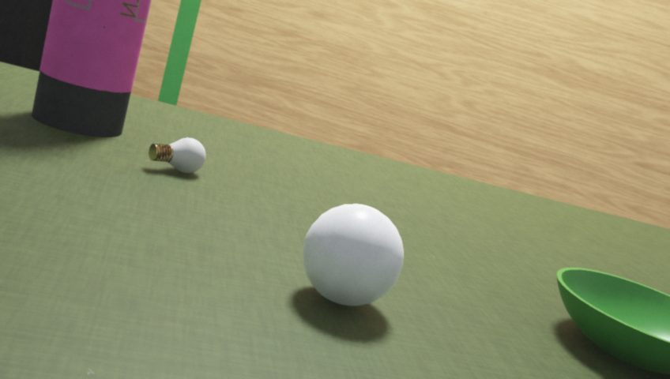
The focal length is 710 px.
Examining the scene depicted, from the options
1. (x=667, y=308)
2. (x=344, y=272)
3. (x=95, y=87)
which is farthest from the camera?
(x=95, y=87)

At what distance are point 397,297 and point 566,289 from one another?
108 millimetres

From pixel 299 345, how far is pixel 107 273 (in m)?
0.10

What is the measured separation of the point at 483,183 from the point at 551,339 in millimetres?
501

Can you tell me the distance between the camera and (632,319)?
1.634ft

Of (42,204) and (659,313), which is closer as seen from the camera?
(42,204)

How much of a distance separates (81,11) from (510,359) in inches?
16.36

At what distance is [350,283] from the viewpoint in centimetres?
37.1

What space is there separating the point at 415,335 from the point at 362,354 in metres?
0.05

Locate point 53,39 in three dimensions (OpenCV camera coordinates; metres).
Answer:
(-0.229, -0.122, 0.573)

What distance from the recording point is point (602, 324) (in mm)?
419

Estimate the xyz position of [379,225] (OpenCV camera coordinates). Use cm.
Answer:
(2.4, 1.9, 37.9)

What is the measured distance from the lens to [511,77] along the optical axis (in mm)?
2763

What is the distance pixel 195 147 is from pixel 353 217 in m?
0.22

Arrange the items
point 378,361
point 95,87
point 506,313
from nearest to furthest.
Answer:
point 378,361, point 506,313, point 95,87

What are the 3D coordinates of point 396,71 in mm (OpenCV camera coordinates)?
(247, -477, 2848)

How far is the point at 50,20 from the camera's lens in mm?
576

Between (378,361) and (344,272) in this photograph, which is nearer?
(378,361)

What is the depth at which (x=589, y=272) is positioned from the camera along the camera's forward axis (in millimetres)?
505

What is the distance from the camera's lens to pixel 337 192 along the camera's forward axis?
0.65m

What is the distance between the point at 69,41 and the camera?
56.6cm

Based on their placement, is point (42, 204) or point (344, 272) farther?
point (42, 204)

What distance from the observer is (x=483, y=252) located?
59.4 cm
